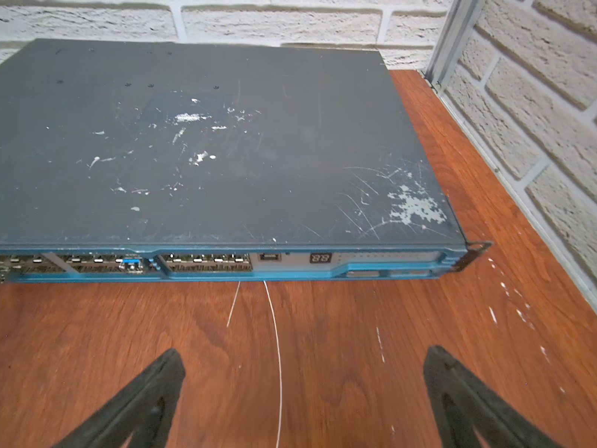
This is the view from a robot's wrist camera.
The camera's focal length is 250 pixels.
Question: Of the two, point (315, 304) and point (459, 154), which one is farther back?
1) point (459, 154)
2) point (315, 304)
Answer: 1

Question: Is point (199, 226) less than 4 inches away from where the picture was taken?
1) No
2) Yes
Answer: 1

Question: Which one is deeper in the image, point (459, 330) or point (369, 91)?
1) point (369, 91)
2) point (459, 330)
Answer: 1

Question: Point (221, 270) is how far from the camera?
1) 3.5 inches
2) 16.2 inches
3) 7.5 inches
Answer: 3

Question: Please tell me the depth of point (251, 157) as seen from the camera.
1) 5.2 inches
2) 3.3 inches
3) 8.4 inches
Answer: 3

Question: From point (251, 157), how far is point (369, 91)?
1) 6.5 inches
2) 3.9 inches
Answer: 1

Question: how far is it point (221, 270) to point (459, 330)
1) 11.3 inches
2) 28.6 inches
3) 18.0 inches
4) 7.1 inches
Answer: 4

Question: Using depth, how far is point (459, 154) from point (199, 226)?
1) 37.9 inches
2) 6.6 inches
3) 11.9 inches
4) 21.2 inches
Answer: 3

